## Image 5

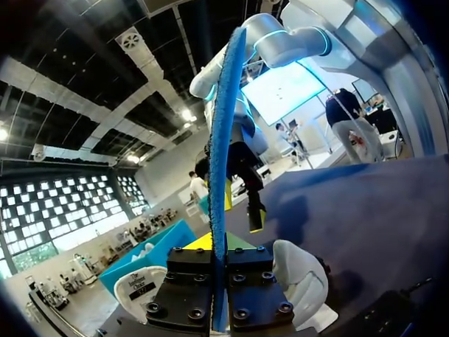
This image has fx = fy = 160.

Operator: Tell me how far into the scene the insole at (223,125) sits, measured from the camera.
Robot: 0.07 m
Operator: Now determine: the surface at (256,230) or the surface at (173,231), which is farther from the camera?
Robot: The surface at (173,231)
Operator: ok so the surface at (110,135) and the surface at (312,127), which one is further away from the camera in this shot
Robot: The surface at (110,135)
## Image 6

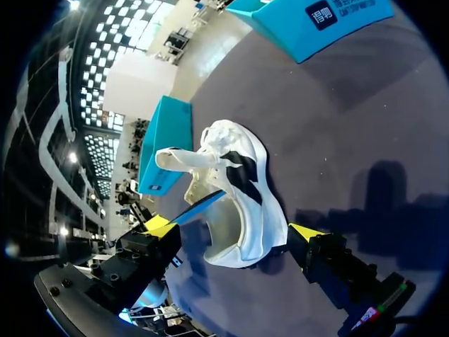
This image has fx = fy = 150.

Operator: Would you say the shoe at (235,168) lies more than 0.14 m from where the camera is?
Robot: Yep
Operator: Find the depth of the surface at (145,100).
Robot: 4.67 m
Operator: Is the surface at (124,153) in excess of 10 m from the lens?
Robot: Nope
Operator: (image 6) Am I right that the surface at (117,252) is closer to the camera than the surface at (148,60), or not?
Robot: Yep
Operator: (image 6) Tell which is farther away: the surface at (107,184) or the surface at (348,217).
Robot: The surface at (107,184)
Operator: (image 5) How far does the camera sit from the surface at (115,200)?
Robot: 6.66 m
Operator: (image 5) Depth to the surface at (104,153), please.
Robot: 5.62 m
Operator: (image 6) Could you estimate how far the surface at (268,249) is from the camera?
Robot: 0.18 m
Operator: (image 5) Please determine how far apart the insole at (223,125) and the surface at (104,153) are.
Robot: 7.88 m
